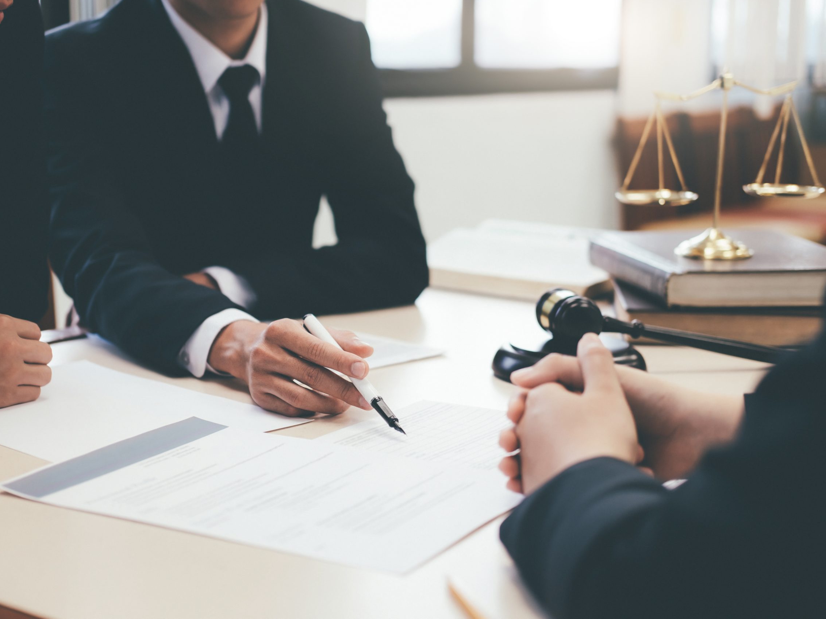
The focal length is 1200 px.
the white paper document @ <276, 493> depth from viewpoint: 70.0cm.
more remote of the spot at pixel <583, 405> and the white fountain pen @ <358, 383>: The white fountain pen @ <358, 383>.
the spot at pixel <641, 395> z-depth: 70.1cm.
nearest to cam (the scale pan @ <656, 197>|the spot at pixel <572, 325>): The spot at pixel <572, 325>.
